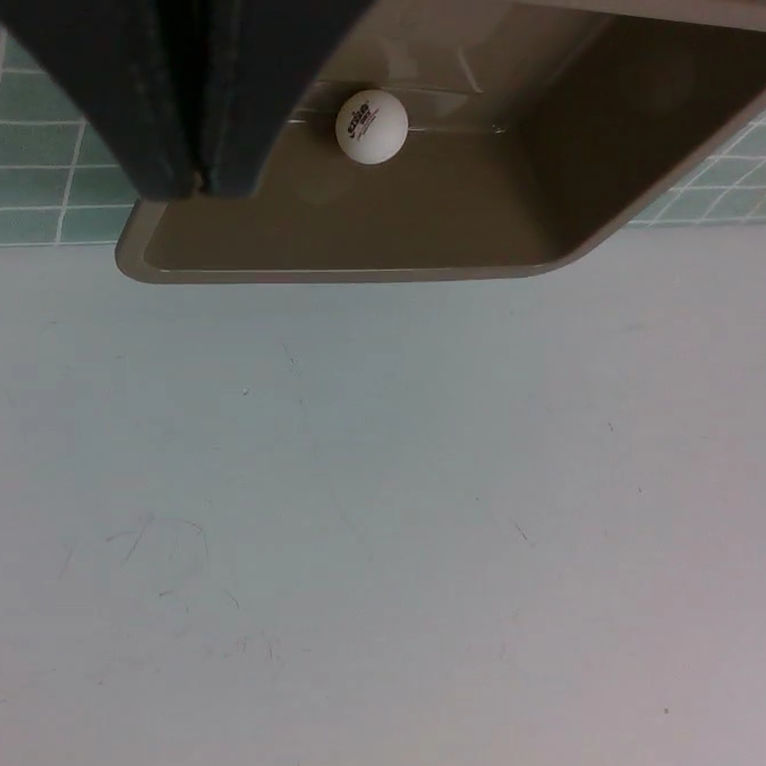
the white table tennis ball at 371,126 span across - 4.1 centimetres
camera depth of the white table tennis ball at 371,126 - 56.8 centimetres
